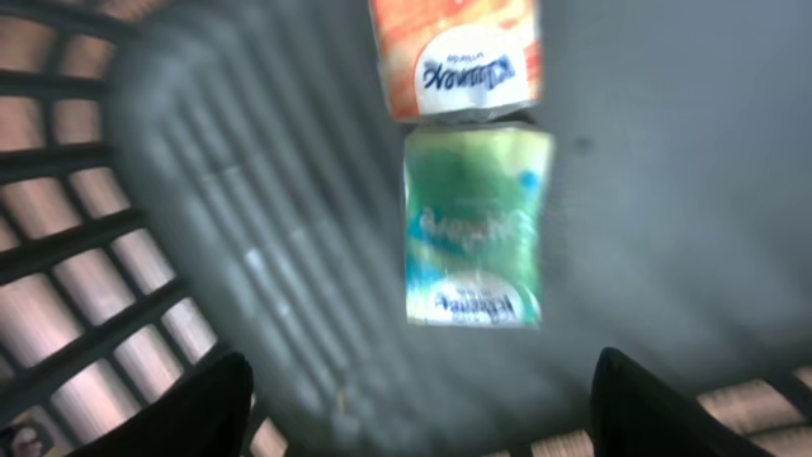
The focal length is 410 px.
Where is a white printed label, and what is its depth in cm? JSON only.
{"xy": [472, 64], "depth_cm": 13.1}
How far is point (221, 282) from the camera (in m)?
0.195
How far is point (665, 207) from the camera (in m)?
0.165
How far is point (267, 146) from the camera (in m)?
0.177
